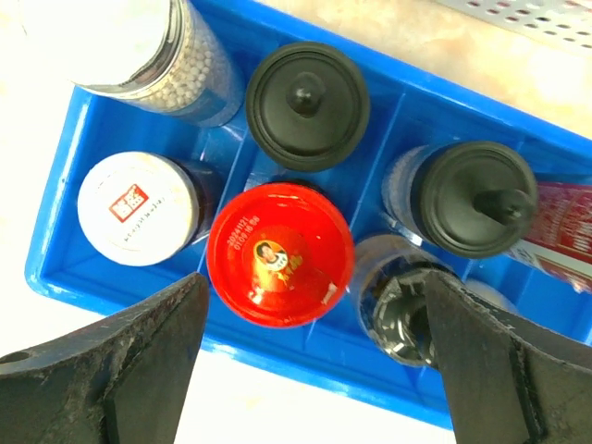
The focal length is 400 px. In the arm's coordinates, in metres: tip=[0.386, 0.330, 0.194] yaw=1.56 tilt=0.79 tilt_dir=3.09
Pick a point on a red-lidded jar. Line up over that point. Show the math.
Red-lidded jar: at (279, 240)
Where the gripper would land: (315, 265)
Error right in the image ≈ -0.016 m
Error up in the image ≈ 0.012 m
Image right, in the arm's axes = (cos(yaw), sin(yaw)) = (cos(1.56), sin(1.56)) = (0.011, 1.000)
Image up, in the arm's axes = (-sin(yaw), cos(yaw)) = (-1.000, 0.011)
Move = error right · image right + error up · image up = -0.016 · (0.011, 1.000) + 0.012 · (-1.000, 0.011) = (-0.012, -0.016) m
New position = tip + move = (0.386, 0.330) + (-0.012, -0.016) = (0.374, 0.314) m
Distance to move = √((-0.012)² + (-0.016)²) = 0.02000 m
Lined up before the move (within 0.02 m)? 0.02000 ≥ 0.02, so no
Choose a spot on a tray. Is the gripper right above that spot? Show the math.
Tray: at (426, 111)
Where the gripper would land: (315, 265)
Error right in the image ≈ 0.074 m
Error up in the image ≈ 0.086 m
Image right, in the arm's axes = (cos(yaw), sin(yaw)) = (cos(1.56), sin(1.56)) = (0.011, 1.000)
Image up, in the arm's axes = (-sin(yaw), cos(yaw)) = (-1.000, 0.011)
Move = error right · image right + error up · image up = 0.074 · (0.011, 1.000) + 0.086 · (-1.000, 0.011) = (-0.085, 0.075) m
New position = tip + move = (0.386, 0.330) + (-0.085, 0.075) = (0.301, 0.405) m
Distance to move = √((-0.085)² + 0.075²) = 0.113 m
Lined up (within 0.02 m)? 0.113 ≥ 0.02, so no
